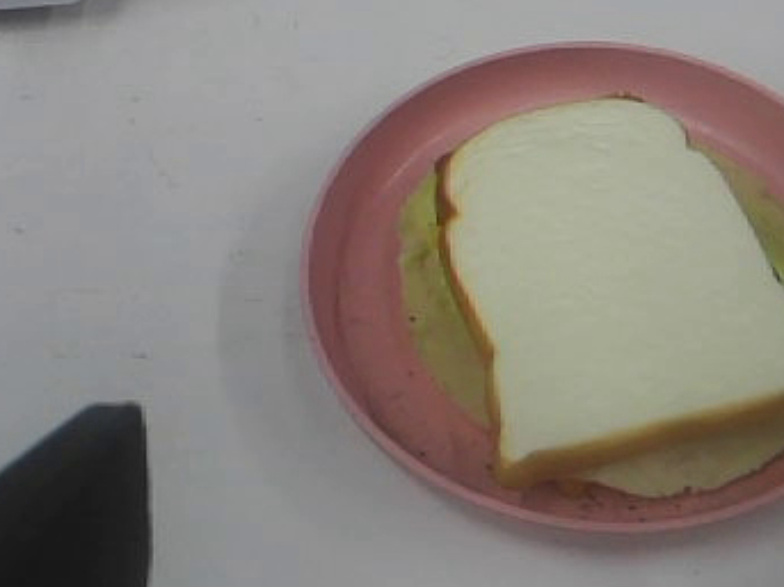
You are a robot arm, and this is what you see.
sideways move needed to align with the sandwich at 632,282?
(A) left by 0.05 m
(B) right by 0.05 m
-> B
